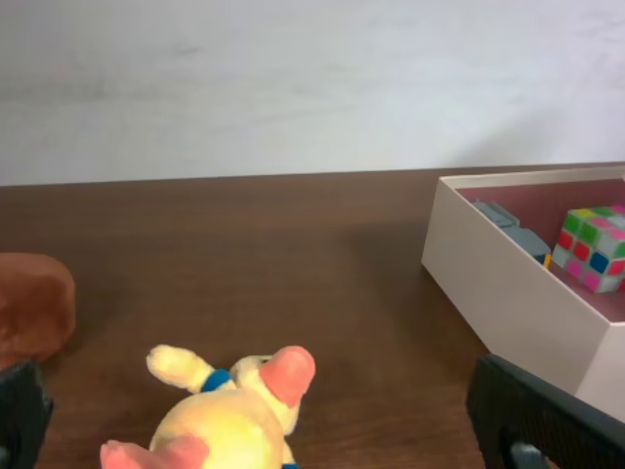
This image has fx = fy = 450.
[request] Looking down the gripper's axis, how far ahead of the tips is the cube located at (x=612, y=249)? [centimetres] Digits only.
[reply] 24.9
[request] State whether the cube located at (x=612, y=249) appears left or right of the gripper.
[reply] right
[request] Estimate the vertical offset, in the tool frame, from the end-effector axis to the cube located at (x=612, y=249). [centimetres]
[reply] 10.8 down
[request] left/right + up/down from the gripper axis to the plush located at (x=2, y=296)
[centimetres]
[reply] 17.1 to the left, 9.8 down
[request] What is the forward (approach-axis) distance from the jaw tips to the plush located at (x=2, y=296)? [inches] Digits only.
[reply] 6.6
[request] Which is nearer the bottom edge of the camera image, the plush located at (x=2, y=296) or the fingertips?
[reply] the fingertips
